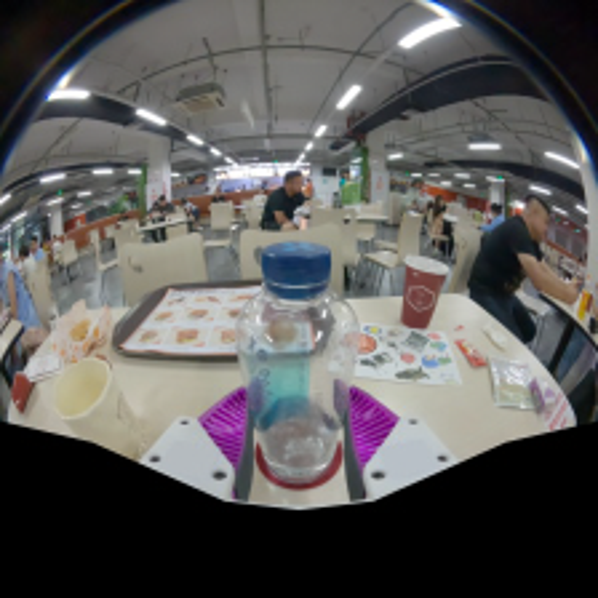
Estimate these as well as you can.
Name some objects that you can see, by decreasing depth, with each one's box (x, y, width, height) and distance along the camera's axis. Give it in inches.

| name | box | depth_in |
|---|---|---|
| beige chair | [166, 222, 24, 18] | 118.1 |
| beige chair | [363, 214, 59, 80] | 70.6 |
| beige chair | [310, 208, 34, 22] | 64.1 |
| beige chair | [446, 224, 35, 70] | 42.2 |
| beige chair | [117, 235, 91, 72] | 26.4 |
| beige chair | [240, 224, 104, 72] | 26.3 |
| sticker sheet | [120, 286, 142, 69] | 16.6 |
| brown serving tray | [112, 280, 150, 80] | 14.5 |
| red paper cup | [400, 256, 48, 72] | 14.1 |
| sticker sheet | [355, 323, 107, 61] | 13.6 |
| red sauce packet | [454, 339, 35, 29] | 13.6 |

